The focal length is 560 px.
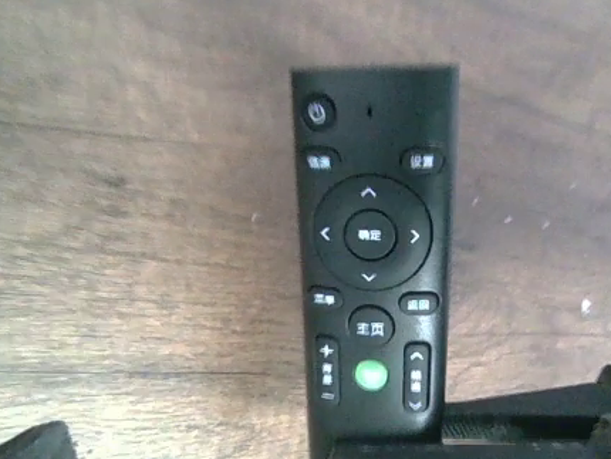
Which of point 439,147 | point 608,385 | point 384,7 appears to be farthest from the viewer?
point 384,7

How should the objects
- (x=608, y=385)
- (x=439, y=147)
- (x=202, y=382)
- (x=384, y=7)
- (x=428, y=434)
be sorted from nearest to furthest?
(x=439, y=147) < (x=428, y=434) < (x=608, y=385) < (x=202, y=382) < (x=384, y=7)

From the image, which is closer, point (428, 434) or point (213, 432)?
point (428, 434)

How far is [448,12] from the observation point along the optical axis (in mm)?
252

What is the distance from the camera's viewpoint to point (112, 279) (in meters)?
0.181

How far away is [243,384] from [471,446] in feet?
0.307

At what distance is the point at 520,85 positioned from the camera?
283 millimetres

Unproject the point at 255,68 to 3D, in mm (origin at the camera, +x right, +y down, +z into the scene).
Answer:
(-18, -57, 203)

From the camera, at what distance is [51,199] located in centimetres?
17.0

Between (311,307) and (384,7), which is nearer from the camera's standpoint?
(311,307)

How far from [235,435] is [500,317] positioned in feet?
0.509

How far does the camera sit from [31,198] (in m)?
0.167

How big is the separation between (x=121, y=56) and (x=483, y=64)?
17.0cm

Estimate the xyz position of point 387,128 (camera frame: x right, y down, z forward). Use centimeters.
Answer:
(1.9, -2.3, 12.8)

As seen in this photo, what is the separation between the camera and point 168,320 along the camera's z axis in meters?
0.192

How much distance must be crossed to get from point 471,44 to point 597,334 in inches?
7.98

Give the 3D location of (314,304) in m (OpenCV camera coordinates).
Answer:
(0.002, 0.020, 0.145)

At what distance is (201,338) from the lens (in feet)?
0.652

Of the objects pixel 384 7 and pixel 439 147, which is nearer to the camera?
pixel 439 147

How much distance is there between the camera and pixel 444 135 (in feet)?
0.419

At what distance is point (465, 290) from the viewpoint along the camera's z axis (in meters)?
0.272

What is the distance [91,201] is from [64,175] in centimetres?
1.1

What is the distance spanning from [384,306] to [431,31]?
0.511 feet
